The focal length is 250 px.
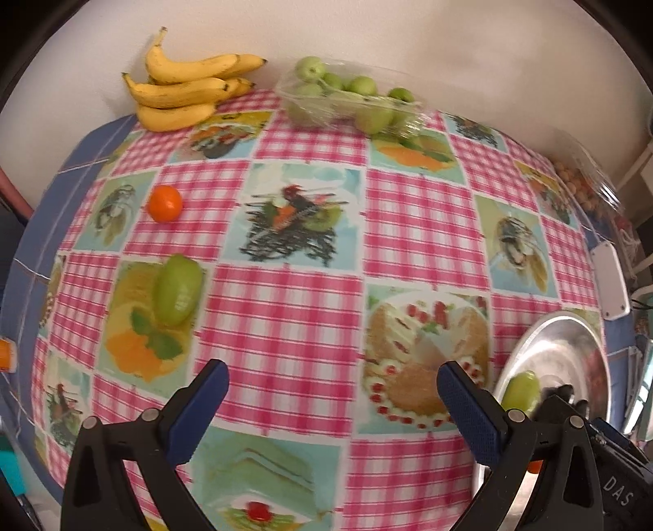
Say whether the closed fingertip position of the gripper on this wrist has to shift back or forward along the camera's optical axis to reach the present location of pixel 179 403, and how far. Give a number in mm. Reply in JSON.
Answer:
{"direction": "back", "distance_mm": 61}

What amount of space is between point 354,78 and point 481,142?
0.215 metres

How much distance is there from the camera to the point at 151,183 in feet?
0.746

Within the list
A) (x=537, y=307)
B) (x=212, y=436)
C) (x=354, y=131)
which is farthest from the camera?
(x=354, y=131)

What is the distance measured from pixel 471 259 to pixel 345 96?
0.216 meters

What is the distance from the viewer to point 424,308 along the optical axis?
7.52 inches

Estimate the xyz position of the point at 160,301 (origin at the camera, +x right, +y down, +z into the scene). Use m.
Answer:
(-0.125, 0.010, 0.153)

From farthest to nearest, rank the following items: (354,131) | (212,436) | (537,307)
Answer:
(354,131), (537,307), (212,436)

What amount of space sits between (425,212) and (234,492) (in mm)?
297

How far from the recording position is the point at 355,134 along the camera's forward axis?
26.0 centimetres

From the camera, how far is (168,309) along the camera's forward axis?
155 mm

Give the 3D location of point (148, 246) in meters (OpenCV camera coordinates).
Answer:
(-0.183, -0.041, 0.200)

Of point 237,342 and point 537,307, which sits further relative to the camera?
point 537,307

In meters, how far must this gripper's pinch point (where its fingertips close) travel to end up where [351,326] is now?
0.057

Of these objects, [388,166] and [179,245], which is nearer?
[179,245]

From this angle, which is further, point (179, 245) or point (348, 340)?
point (179, 245)

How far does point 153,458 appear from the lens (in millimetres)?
43

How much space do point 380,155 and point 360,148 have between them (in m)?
0.024

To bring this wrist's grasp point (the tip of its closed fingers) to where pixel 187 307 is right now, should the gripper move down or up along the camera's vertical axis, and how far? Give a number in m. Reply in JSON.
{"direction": "up", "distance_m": 0.020}

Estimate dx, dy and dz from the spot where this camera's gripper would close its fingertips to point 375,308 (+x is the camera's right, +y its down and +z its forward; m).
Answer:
(0.034, -0.019, 0.059)

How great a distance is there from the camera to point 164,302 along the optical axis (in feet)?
0.505

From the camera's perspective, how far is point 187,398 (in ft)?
0.237

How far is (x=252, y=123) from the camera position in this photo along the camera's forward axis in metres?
0.270

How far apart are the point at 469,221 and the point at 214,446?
309 mm

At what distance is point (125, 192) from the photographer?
223 mm

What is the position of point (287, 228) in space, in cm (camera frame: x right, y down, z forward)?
(-3.8, -5.1, 21.1)

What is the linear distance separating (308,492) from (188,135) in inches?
16.68
